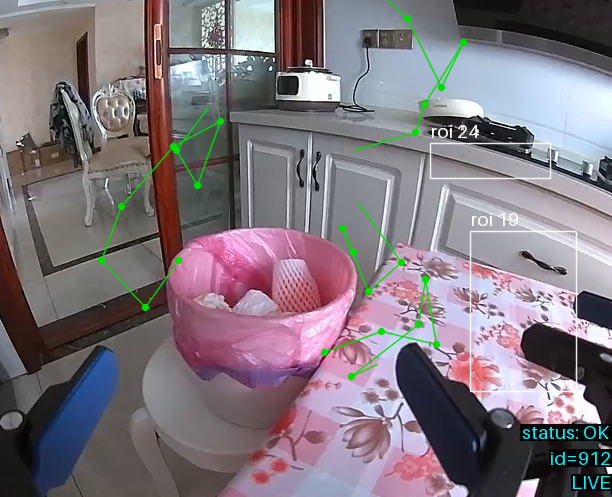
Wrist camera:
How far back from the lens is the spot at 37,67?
3.3m.
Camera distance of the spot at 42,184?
3.2m.
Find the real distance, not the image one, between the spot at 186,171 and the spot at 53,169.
3.8m.
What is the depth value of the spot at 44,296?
1.3m.
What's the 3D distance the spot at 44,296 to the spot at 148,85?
1.2m.
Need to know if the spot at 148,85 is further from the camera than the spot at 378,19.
No.
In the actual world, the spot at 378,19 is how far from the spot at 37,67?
5.1m.
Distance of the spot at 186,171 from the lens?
1.3m.
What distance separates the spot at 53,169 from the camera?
3.6m.
